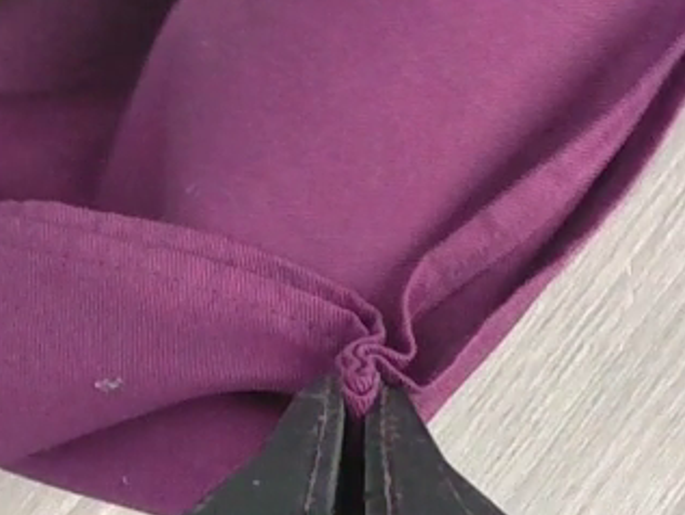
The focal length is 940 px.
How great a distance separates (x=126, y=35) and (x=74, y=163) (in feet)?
0.14

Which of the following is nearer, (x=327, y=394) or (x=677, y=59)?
(x=327, y=394)

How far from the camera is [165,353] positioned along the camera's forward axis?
0.518 ft

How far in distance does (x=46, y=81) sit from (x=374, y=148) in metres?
0.16

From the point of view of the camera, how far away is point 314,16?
16.9 cm

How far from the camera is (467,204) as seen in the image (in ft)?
0.55

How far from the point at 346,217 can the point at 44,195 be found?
0.15m

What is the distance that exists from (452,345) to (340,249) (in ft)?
0.08

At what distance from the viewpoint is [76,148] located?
290 millimetres

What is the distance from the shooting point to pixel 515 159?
0.551ft

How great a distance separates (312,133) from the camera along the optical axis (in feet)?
0.55

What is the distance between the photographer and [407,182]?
0.540ft

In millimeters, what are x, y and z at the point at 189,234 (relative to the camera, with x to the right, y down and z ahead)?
(-26, -4, 161)

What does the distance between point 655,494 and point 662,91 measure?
24.9cm

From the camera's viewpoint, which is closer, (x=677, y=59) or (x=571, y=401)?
(x=677, y=59)

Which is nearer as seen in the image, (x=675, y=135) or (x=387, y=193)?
(x=387, y=193)

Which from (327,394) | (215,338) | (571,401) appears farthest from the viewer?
(571,401)

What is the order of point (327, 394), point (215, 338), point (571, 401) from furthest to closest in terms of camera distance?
1. point (571, 401)
2. point (215, 338)
3. point (327, 394)

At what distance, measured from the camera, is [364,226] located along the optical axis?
164 millimetres

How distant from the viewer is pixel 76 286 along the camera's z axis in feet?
0.53

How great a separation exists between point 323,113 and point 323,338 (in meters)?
0.04

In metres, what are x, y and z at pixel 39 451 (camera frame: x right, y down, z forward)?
(-0.055, 0.035, 0.169)

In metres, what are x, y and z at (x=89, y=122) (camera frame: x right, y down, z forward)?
(-0.078, -0.042, 0.293)
